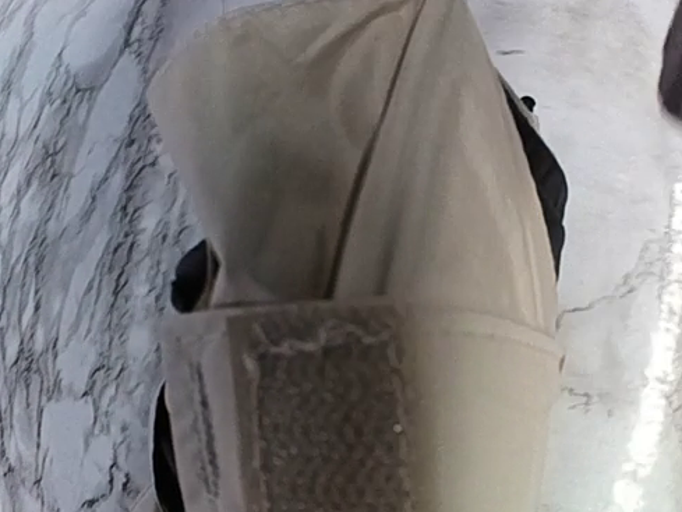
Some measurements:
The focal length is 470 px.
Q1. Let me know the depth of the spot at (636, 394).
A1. Its depth is about 97 mm.

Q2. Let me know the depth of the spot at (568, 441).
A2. Its depth is about 99 mm.

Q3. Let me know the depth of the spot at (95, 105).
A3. Its depth is about 175 mm.

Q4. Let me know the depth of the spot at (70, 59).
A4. Its depth is about 192 mm.

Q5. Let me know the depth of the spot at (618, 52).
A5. Its depth is about 119 mm.

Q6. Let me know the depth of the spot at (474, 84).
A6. Its depth is about 53 mm.

